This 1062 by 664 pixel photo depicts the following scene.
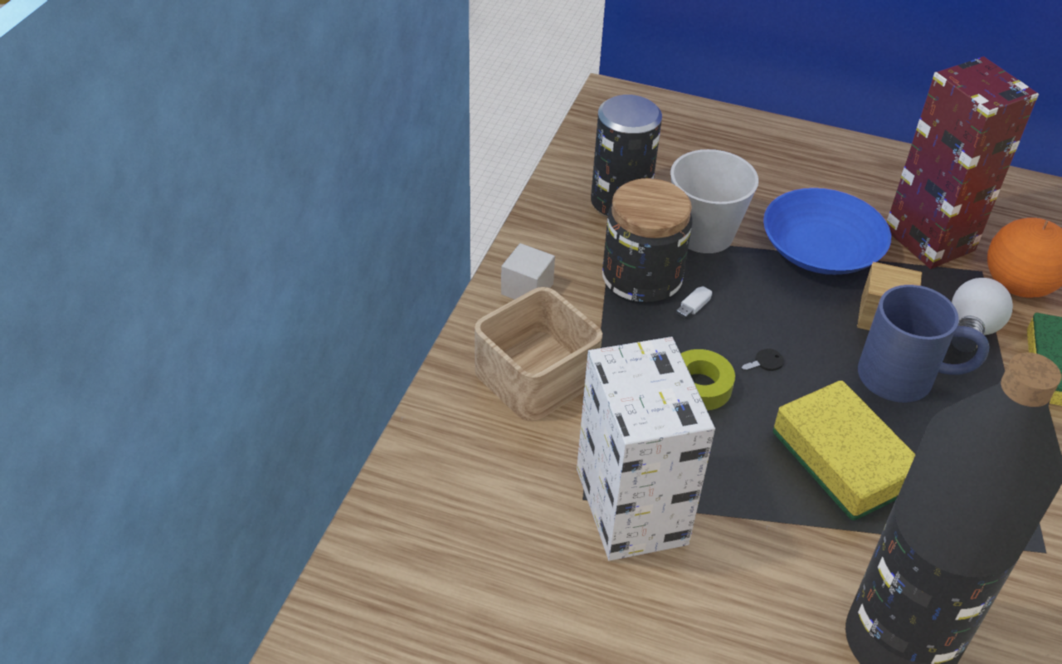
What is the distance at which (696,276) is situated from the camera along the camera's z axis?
3.975ft

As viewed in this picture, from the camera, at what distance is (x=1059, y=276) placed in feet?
3.809

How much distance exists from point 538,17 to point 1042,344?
6.782 feet

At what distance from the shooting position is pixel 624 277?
3.806 ft

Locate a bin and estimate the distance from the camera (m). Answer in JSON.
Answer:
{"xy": [535, 348], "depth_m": 1.128}

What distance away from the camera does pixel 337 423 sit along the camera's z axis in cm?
142.1

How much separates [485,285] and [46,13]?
547 millimetres

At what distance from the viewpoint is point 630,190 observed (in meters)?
1.147

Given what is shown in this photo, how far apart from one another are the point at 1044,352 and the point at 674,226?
1.220ft

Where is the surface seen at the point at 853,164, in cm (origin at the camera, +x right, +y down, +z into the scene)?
(37.3, -19.3, 135.6)

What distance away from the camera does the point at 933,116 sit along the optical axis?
1153mm

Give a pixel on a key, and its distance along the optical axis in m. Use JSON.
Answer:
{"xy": [766, 360], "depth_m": 1.126}

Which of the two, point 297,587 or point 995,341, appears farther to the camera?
point 995,341

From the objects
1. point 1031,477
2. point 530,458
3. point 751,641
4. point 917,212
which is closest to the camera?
point 1031,477

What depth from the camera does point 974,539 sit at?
2.476 ft

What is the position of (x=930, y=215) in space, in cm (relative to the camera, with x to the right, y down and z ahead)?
(41.0, -12.0, 120.3)

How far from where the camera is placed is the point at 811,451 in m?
1.021

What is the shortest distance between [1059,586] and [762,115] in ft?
2.208
